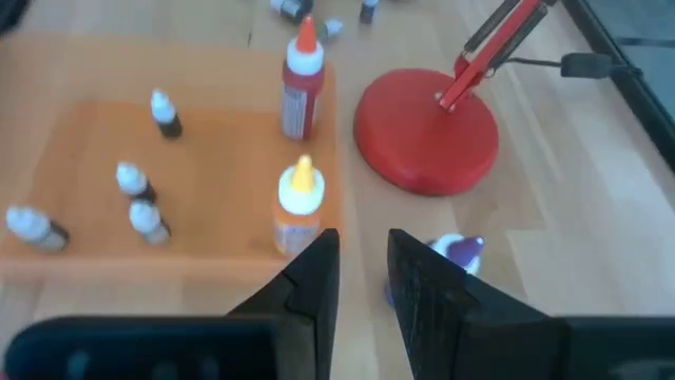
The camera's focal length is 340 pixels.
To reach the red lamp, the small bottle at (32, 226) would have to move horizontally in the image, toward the right.
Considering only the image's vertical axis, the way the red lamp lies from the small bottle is up.
